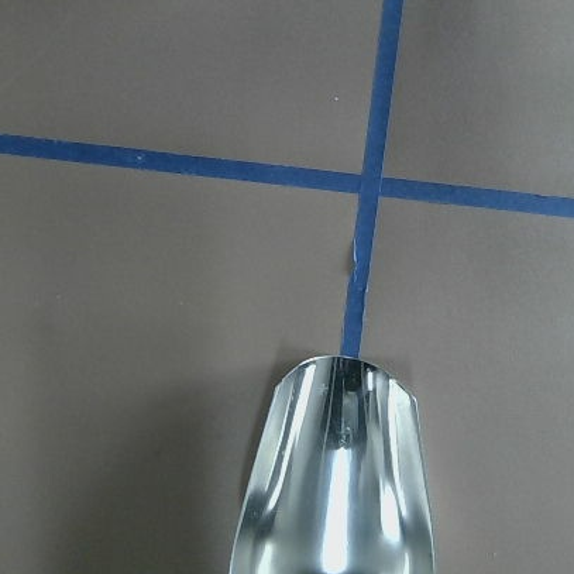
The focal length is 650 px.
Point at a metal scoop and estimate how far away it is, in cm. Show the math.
Position in the image: (332, 543)
Edge pixels: (247, 488), (425, 488)
Size in pixels = 425 - 247 = 178 px
Actual size ≈ 8.9 cm
Depth = focal length * actual size / size in pixels = 650 * 8.9 / 178 = 32.5 cm
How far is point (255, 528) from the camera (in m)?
0.31
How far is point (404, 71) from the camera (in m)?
0.33
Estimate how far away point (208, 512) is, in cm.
34.3
